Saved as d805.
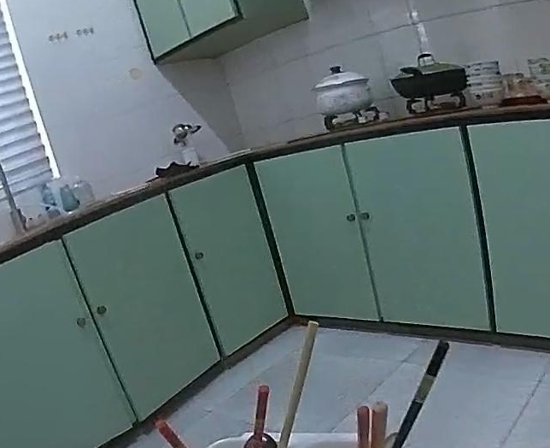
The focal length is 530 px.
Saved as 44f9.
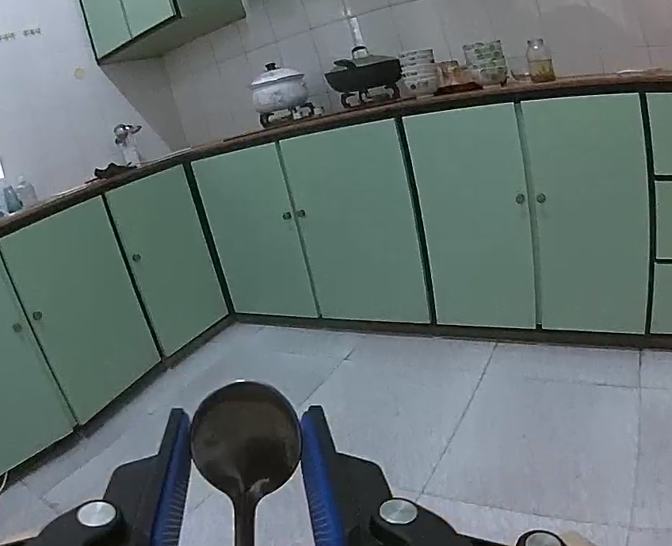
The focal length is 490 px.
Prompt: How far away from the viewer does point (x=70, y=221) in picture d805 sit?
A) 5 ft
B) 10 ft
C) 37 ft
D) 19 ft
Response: A)

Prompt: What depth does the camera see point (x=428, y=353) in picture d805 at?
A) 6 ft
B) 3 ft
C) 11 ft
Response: A)

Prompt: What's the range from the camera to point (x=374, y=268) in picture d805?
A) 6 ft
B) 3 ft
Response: A)

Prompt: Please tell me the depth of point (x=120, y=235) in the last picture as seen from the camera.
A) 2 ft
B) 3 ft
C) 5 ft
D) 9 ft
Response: C)

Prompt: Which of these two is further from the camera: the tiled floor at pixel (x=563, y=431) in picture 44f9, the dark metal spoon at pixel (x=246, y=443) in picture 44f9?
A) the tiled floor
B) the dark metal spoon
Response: A)

